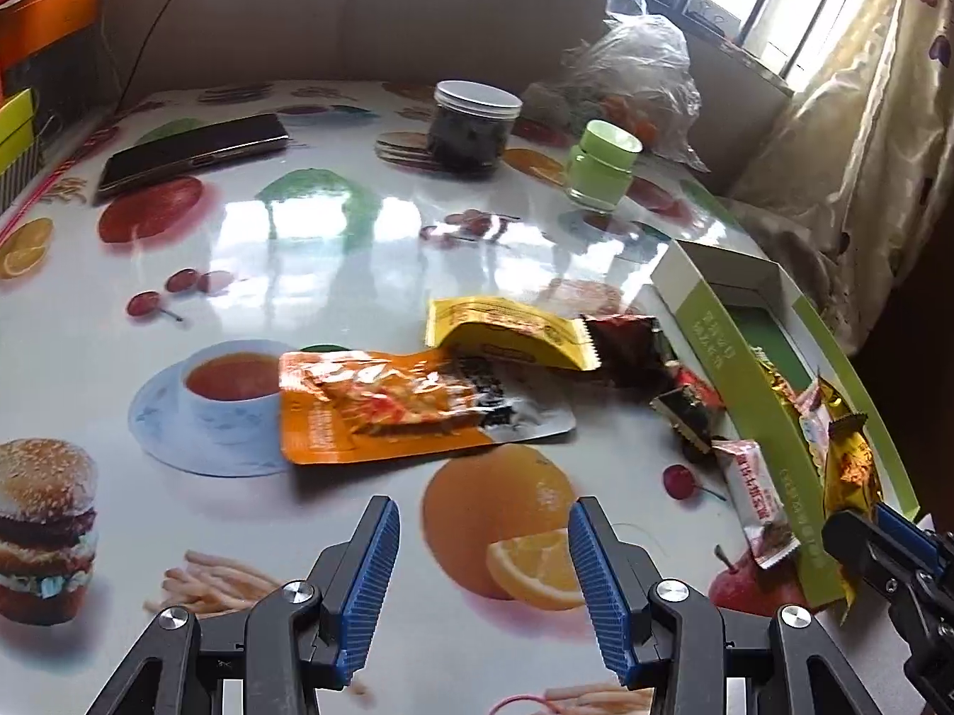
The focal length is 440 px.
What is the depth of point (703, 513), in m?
0.186
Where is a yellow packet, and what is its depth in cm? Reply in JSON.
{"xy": [512, 333], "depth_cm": 19.0}
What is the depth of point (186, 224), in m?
0.210
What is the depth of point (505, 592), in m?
0.146
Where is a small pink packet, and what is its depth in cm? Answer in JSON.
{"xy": [760, 496], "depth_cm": 18.0}
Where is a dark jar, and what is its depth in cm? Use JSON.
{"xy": [477, 128], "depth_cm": 29.3}
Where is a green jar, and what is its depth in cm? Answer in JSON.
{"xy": [604, 163], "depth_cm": 29.8}
